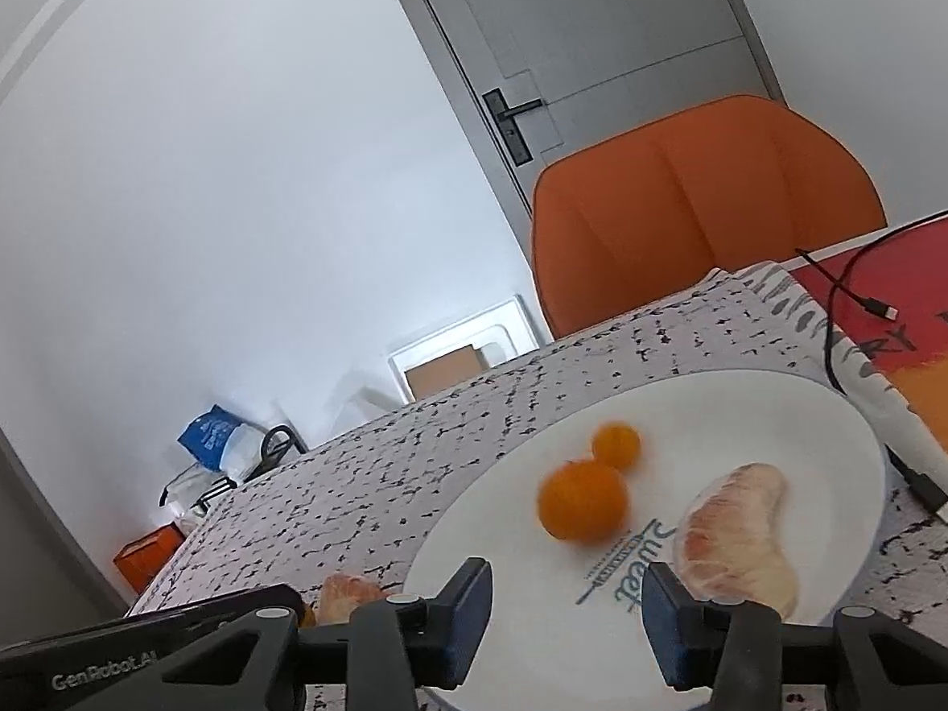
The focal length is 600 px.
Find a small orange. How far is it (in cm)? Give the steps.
Location: (584, 495)
Opposite edges: (537, 501), (628, 501)
Size in the image = 628 - 537 = 91 px
Real size: about 4.1 cm
Distance = focal length * real size / size in the image = 600 * 4.1 / 91 = 27.0 cm
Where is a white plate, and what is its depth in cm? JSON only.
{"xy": [566, 659], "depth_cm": 22.5}
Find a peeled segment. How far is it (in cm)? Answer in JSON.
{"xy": [727, 539], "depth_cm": 21.9}
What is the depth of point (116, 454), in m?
2.045
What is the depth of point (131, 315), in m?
1.786
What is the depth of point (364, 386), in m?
1.930
